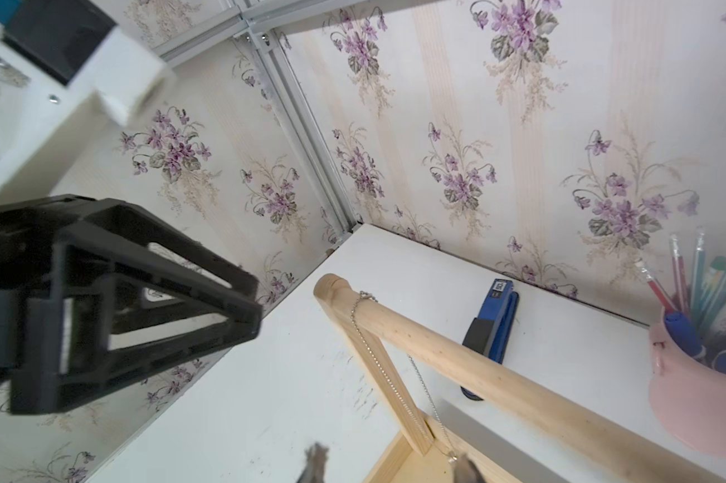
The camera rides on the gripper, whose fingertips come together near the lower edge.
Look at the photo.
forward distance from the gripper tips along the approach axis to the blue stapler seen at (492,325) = 12 in.
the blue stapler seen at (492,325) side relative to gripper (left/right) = Right.
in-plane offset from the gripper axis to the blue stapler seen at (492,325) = 5 in right, 7 in down.
